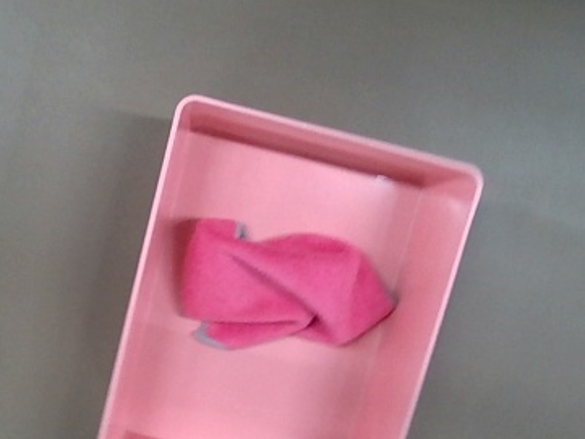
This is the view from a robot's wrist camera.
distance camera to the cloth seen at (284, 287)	53.2 centimetres
